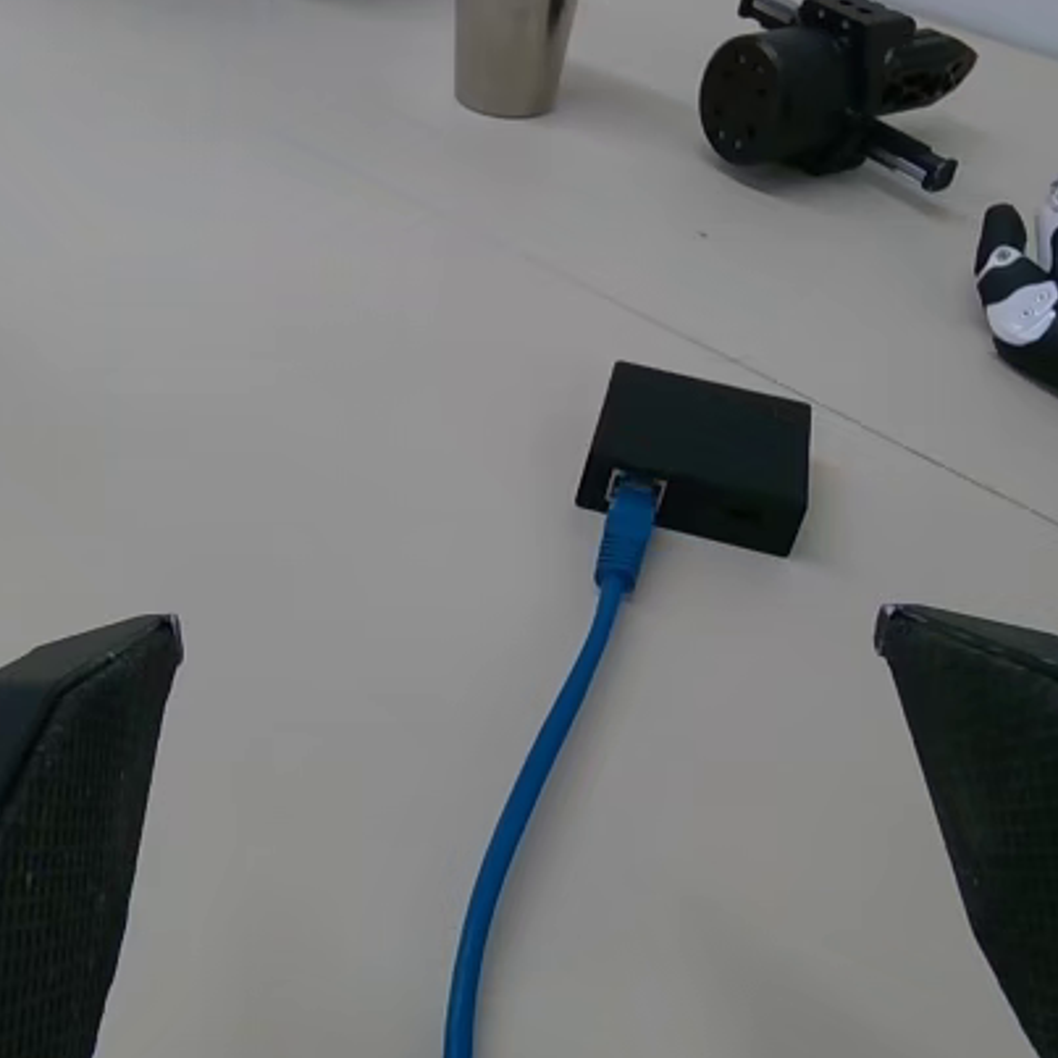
What width must the gripper clear to close on the small black box (inches)? No need to be exact. Reply in plain English.
Edge to edge, the small black box spans 2 inches.
